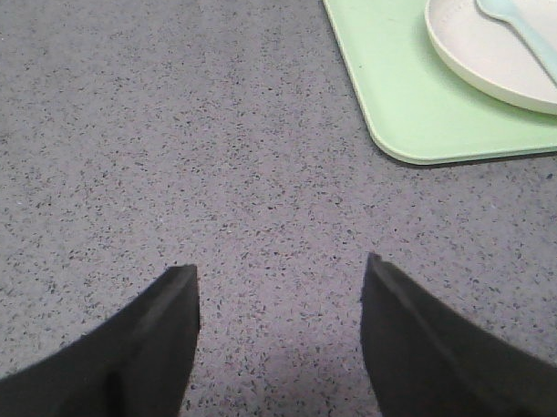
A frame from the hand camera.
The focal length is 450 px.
Is it the case that the plate near (x=484, y=55) is closer to the camera than point (x=137, y=186)?
Answer:
nope
For this image, determine the depth of point (x=459, y=406).
Answer:
about 0.071 m
Where along the depth axis is point (x=263, y=143), counting from the camera?
Answer:
about 0.327 m
